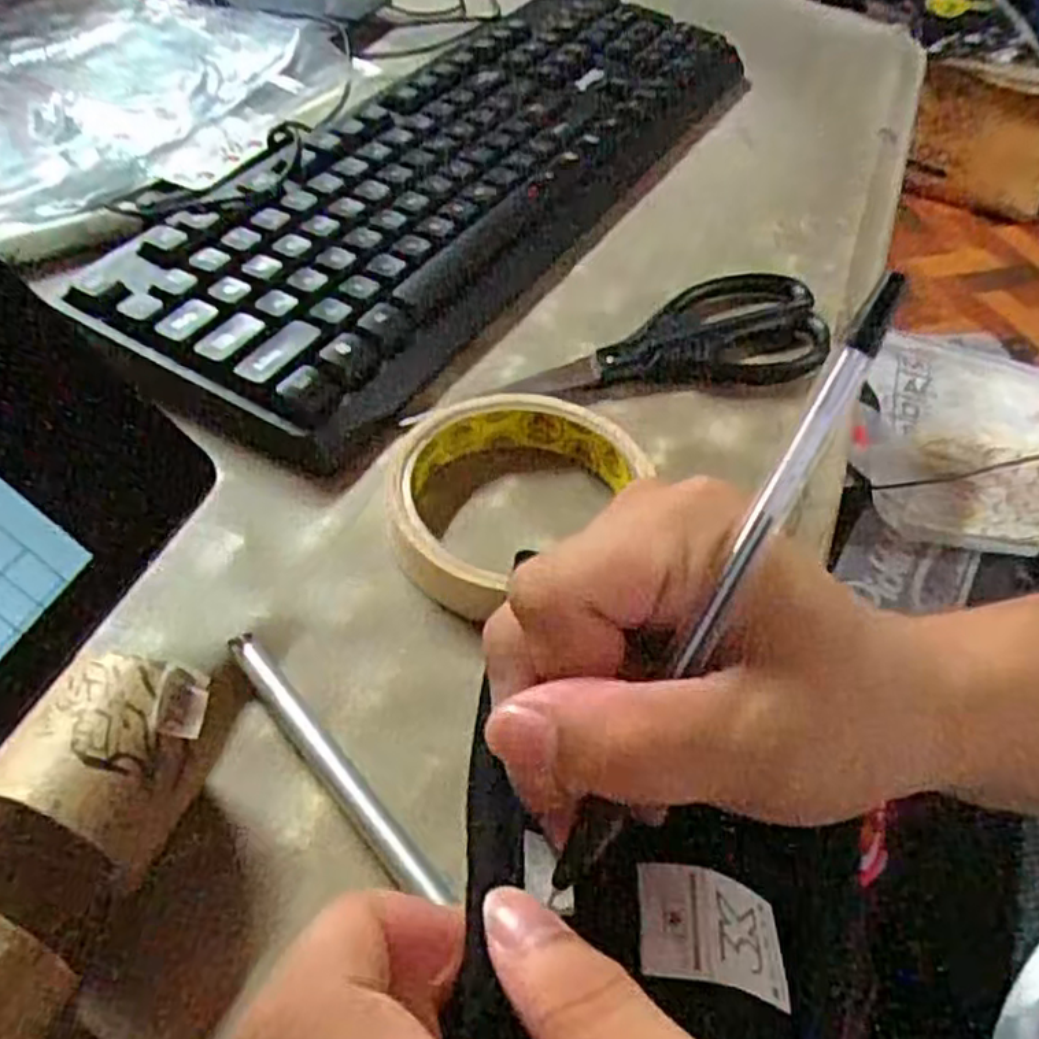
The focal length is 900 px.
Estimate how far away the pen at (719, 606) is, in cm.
17.8
